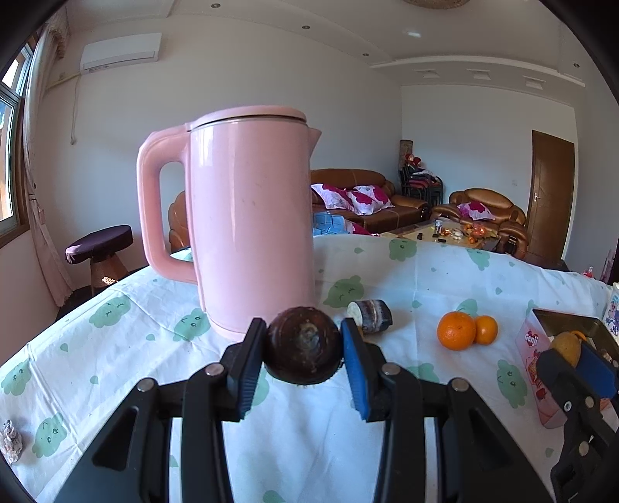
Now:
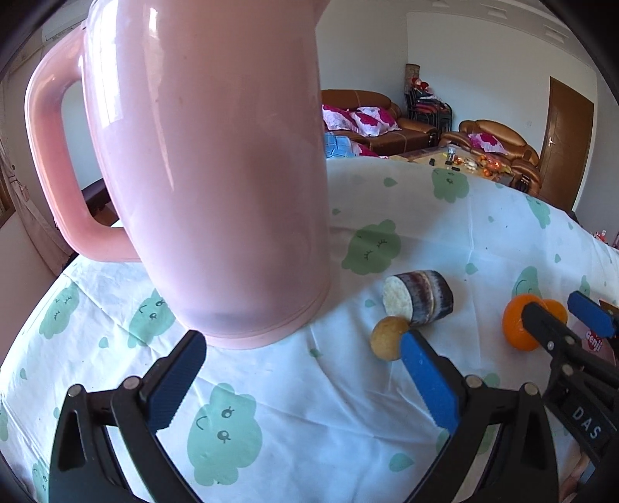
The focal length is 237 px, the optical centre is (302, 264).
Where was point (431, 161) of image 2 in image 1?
[419, 235]
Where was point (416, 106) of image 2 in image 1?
[409, 182]
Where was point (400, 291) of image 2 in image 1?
[356, 310]
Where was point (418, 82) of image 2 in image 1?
[411, 158]
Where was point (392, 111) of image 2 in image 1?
[387, 188]
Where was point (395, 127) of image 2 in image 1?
[389, 204]
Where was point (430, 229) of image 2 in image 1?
[385, 280]
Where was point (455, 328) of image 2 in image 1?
[399, 337]
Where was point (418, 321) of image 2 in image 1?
[367, 327]
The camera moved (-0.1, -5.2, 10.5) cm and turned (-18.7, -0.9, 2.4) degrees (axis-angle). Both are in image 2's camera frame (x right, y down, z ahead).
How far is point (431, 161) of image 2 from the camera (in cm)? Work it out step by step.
Match in image 1: (419, 235)
Lens distortion: too large to triangulate
Depth by eye: about 137.1 cm
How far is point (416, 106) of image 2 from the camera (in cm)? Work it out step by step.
Match in image 1: (409, 182)
Lens distortion: too large to triangulate
Depth by eye: about 285.7 cm
